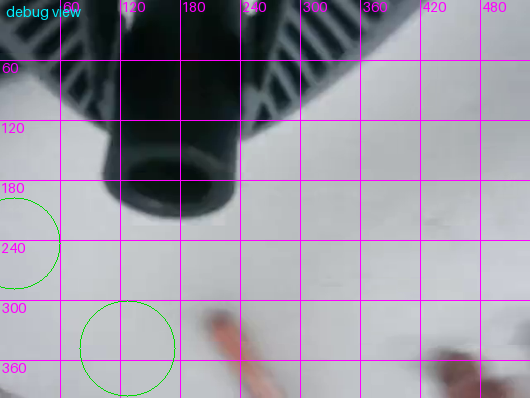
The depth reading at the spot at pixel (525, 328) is 20.7 cm.
